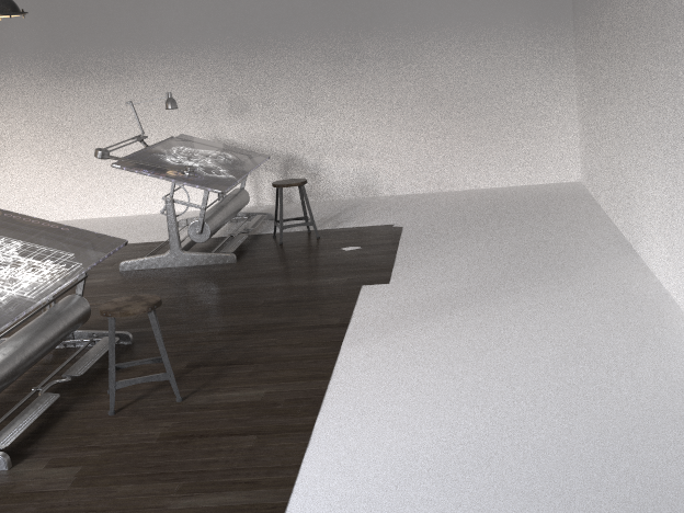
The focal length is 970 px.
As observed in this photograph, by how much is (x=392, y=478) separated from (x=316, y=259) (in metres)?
4.04

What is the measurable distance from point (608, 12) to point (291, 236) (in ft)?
11.2

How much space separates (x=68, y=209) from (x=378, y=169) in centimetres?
346

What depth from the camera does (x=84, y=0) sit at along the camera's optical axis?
10.3m

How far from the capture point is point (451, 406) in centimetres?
465

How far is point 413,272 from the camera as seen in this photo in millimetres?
7182

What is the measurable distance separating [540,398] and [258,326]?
7.29ft

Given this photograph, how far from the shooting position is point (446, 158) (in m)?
10.3

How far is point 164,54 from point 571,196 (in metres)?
4.52

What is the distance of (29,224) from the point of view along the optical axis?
6.07 meters

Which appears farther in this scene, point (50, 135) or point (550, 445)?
point (50, 135)

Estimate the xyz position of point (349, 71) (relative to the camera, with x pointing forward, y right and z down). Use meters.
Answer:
(10.21, 0.08, -1.95)

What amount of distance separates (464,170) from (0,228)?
5597 mm

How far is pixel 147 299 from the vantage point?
514 cm

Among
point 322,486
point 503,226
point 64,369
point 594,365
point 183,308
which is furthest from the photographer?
point 503,226

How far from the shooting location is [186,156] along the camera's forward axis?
8791 millimetres

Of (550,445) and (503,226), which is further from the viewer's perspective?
(503,226)

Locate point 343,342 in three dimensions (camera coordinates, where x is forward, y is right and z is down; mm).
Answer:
(5763, 12, 507)

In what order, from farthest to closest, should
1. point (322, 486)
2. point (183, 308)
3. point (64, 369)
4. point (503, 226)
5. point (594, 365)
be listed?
point (503, 226), point (183, 308), point (64, 369), point (594, 365), point (322, 486)

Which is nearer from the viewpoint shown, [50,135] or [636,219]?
[636,219]

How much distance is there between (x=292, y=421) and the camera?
15.4 ft

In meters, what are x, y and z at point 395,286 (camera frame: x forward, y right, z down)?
(6.85, 0.38, 0.21)

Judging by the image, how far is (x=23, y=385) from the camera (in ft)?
18.5
